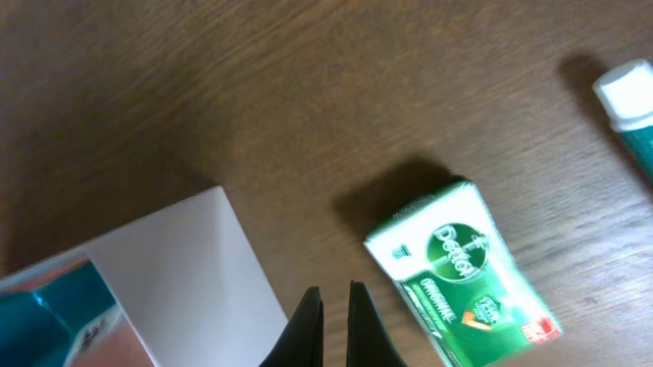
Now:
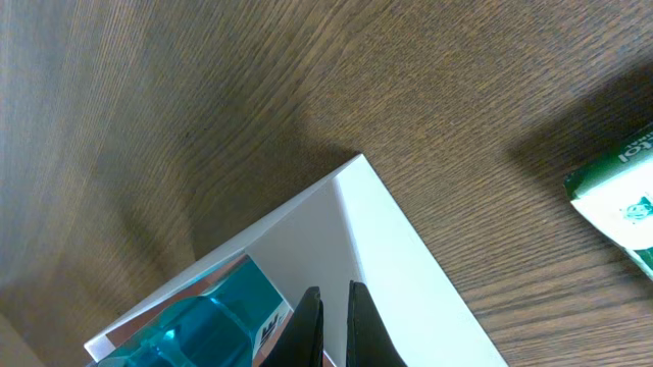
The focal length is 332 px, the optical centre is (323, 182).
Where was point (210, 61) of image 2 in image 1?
[84, 70]
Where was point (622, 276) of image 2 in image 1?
[397, 304]
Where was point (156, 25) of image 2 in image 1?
[23, 16]
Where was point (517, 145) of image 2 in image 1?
[340, 199]
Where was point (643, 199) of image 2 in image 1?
[401, 245]
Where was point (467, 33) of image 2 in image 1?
[315, 109]
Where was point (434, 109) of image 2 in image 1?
[284, 160]
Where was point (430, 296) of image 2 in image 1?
[261, 318]
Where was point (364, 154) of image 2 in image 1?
[223, 187]
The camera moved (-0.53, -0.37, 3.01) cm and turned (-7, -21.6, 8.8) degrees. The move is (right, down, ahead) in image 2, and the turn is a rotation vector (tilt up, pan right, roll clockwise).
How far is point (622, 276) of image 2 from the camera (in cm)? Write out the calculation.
Same point in image 1: (397, 304)
Lens distortion: small
Corrected for the turn = (397, 304) rotated by (7, 21.6, -8.8) degrees = (561, 253)
Shift in x = 561 − 622 = -61 px
Pixels from centre = 561 − 323 = 238 px
Depth = (focal length × move right − pixels from centre × move ahead) / shift = (332 × (-0.53) − 238 × 3.01) / (-61) = (-175.96 − 716.38) / (-61) = -892.34 / (-61) = 14.6 cm
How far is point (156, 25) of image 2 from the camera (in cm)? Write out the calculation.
Same point in image 1: (23, 16)
Lens distortion: small
Corrected for the turn = (23, 16) rotated by (7, 21.6, -8.8) degrees = (170, 39)
Shift in x = 170 − 156 = 14 px
Pixels from centre = 170 − 323 = -153 px
Depth = (focal length × move right − pixels from centre × move ahead) / shift = (332 × (-0.53) − (-153) × 3.01) / 14 = (-175.96 − (-460.53)) / 14 = 284.57 / 14 = 20.3 cm
